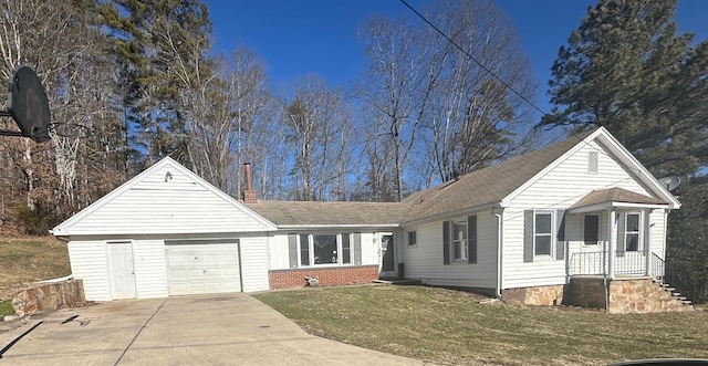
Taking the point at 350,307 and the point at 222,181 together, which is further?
the point at 222,181

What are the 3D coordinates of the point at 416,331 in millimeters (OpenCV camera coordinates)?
(1213, 2877, 6738)

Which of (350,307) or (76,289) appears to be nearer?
(350,307)

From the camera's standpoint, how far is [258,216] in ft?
45.3

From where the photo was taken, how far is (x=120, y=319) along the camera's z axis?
7910 millimetres

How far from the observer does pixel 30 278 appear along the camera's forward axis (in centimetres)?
1102

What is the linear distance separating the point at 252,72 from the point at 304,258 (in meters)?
16.7

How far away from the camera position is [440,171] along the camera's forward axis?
27359 millimetres

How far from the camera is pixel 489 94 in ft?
82.8

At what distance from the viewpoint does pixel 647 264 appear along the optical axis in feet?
38.5

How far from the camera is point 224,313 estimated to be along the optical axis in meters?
8.34

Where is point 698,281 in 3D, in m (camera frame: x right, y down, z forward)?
(12.96, 3.70, 13.05)

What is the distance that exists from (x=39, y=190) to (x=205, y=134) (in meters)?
9.02

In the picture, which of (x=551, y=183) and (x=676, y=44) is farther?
(x=676, y=44)

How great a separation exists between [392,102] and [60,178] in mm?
20879

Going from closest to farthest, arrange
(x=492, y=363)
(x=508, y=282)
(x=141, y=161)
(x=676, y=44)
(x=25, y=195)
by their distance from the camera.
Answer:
(x=492, y=363)
(x=508, y=282)
(x=25, y=195)
(x=676, y=44)
(x=141, y=161)

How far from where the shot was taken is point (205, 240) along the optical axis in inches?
533

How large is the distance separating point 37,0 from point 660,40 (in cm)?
3405

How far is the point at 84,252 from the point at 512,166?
15.8 metres

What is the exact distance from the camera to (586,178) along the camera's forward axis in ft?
39.7

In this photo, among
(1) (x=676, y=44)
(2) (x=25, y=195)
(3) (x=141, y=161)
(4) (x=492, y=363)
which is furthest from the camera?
(3) (x=141, y=161)

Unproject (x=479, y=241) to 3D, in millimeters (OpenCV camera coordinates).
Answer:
(4210, 1966, 11641)

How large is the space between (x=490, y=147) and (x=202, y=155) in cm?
2096
